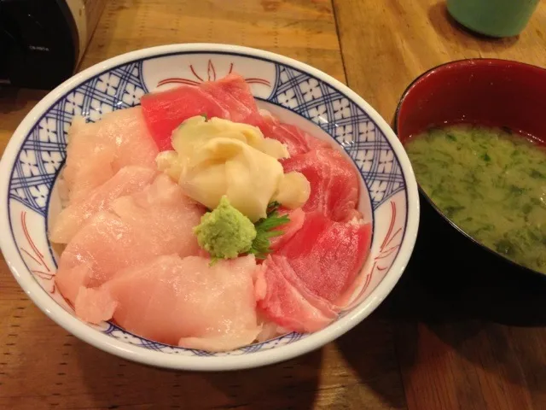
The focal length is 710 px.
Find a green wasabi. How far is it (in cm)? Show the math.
Position in the image: (225, 231)
Edges: (198, 225), (253, 240)
Size in the image = √((253 − 198)² + (240 − 225)²) = 57 px
Physical size ≈ 2.3 cm
Depth = focal length × physical size / size in the image = 710 × 2.3 / 57 = 28.6 cm
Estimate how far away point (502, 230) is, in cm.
34.8
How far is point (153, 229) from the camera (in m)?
0.296
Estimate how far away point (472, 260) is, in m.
0.302
